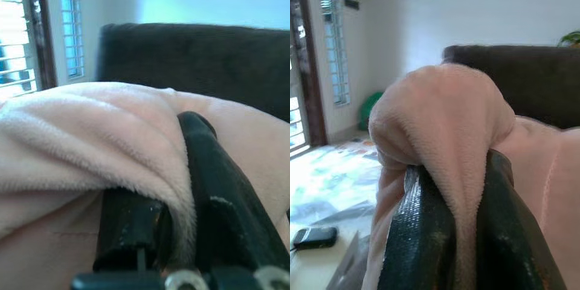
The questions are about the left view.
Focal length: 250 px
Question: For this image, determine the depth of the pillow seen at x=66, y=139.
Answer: Estimated at 2.3 inches.

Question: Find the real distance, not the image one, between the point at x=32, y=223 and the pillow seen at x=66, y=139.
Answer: approx 1.2 inches

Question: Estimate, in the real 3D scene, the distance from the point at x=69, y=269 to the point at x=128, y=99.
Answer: It comes to 2.2 inches.

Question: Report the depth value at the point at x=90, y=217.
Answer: Maybe 2.7 inches.

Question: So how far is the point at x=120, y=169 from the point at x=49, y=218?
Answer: It comes to 1.2 inches.

